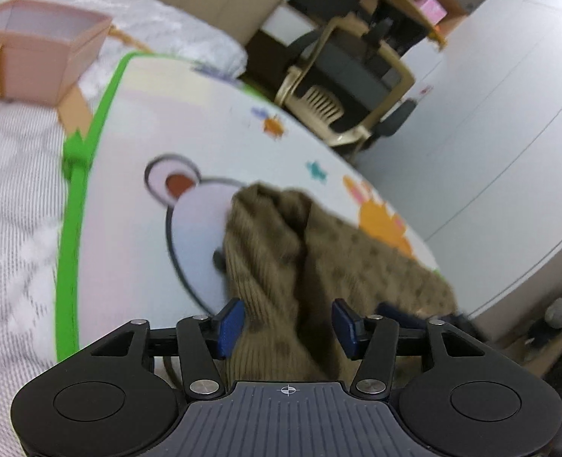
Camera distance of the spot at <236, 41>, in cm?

101.7 cm.

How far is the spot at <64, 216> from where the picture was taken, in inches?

5.5 in.

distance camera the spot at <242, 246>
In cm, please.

20.7 cm.

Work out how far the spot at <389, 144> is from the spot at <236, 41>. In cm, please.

96.0 cm.

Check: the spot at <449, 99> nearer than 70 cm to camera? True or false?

False.

